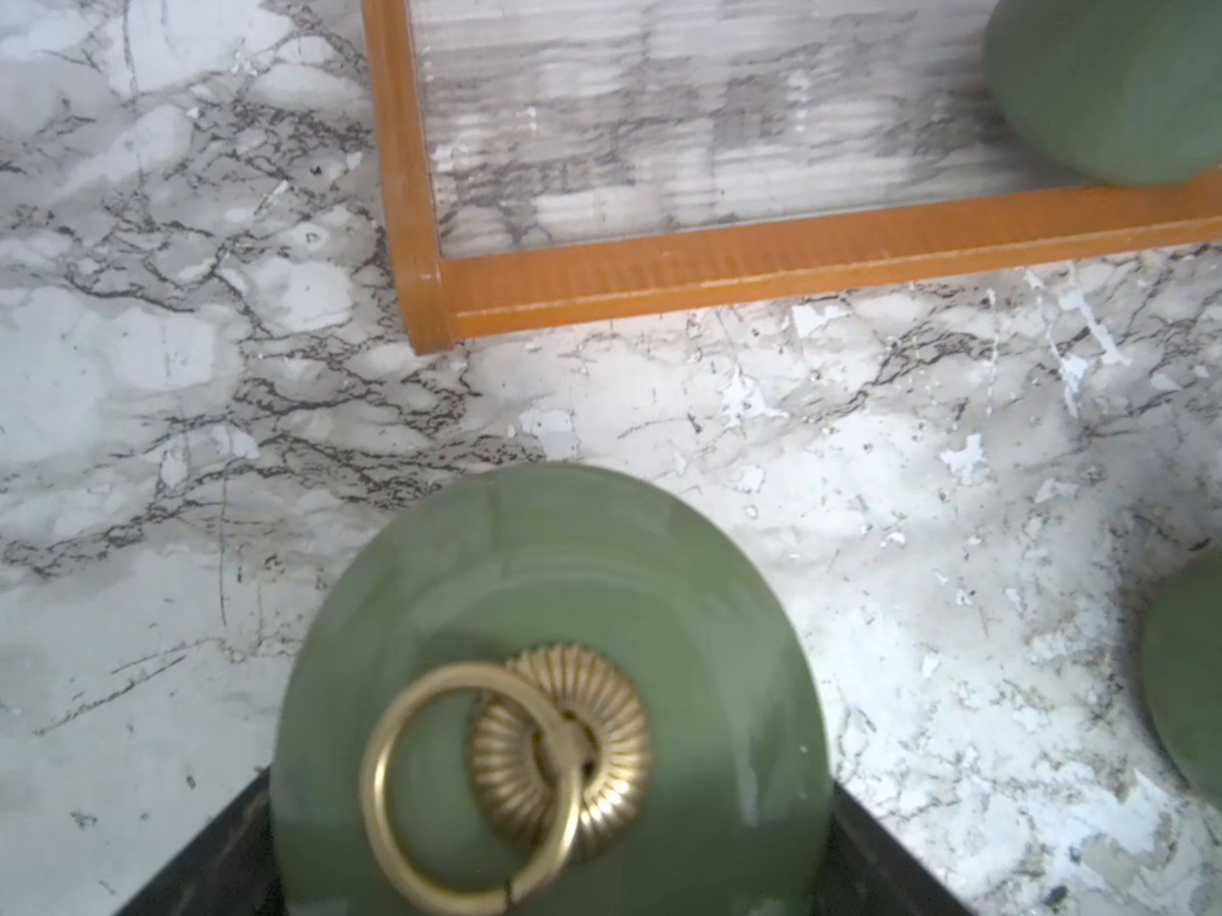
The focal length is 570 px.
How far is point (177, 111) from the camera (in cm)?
17.8
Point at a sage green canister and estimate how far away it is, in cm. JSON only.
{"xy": [639, 774], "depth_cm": 6.6}
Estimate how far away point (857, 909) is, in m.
0.070
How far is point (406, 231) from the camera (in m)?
0.130
